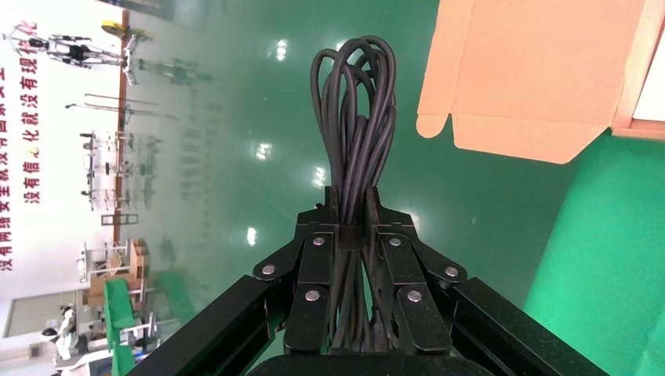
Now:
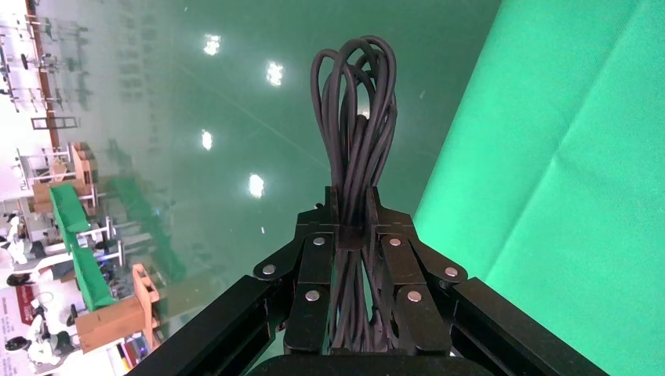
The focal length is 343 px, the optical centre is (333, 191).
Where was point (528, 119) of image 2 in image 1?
[608, 308]
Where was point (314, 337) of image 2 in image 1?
on the gripper
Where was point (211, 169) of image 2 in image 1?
hidden
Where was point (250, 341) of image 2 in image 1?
on the gripper
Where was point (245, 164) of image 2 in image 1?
hidden
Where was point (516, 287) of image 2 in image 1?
out of view
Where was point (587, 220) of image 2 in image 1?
out of view
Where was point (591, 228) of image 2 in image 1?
out of view
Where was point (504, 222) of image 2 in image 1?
out of view
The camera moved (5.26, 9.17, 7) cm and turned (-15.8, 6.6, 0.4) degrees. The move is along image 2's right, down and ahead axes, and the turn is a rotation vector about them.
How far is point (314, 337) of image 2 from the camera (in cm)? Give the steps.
In image 1: it moves with the camera, so can't triangulate
Depth by eye: about 7.9 cm
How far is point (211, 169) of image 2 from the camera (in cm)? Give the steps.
In image 1: hidden, so can't triangulate
Depth by eye: about 90.6 cm
